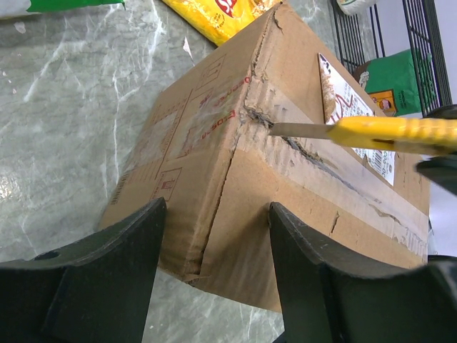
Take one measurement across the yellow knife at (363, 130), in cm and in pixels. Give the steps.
True span ≈ 1.3 cm
Endpoints: (363, 148), (364, 116)
Span in pixels = √((364 − 363)² + (148 − 116)²) = 32 px
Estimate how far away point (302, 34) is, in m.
0.19
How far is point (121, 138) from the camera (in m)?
0.29
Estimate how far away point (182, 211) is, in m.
0.14
